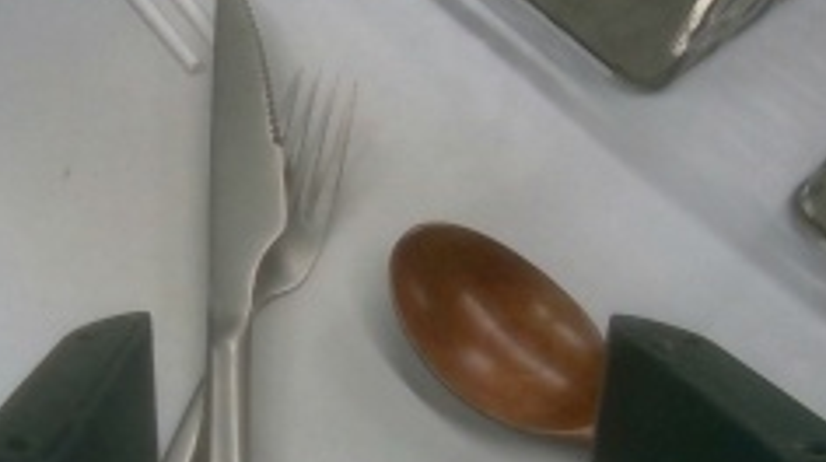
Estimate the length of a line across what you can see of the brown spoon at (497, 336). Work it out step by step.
Real size ≈ 3.9 cm
Opposite edges: (455, 393), (545, 273)
Size in pixels = √((545 − 455)² + (393 − 273)²) = 150 px
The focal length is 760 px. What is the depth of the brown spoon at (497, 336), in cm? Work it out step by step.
Distance = focal length × real size / size in pixels = 760 × 3.9 / 150 = 19.8 cm
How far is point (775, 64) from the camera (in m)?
0.245
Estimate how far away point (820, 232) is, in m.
0.215
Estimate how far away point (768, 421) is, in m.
0.072
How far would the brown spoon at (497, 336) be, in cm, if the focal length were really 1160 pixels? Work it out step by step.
Distance = focal length × real size / size in pixels = 1160 × 3.9 / 150 = 30.2 cm
